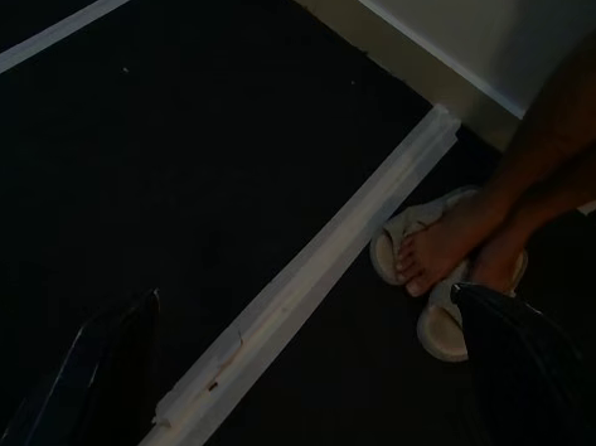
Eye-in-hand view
The real-world distance between pixel (332, 392) and pixel (537, 326) is approximately 749mm.
The Euclidean distance from pixel (426, 161) to pixel (114, 280) measures 639mm.
As the crow flies, pixel (485, 77) to pixel (300, 344) is 629mm.
Pixel (146, 436) appears at a camera distance of 705mm.
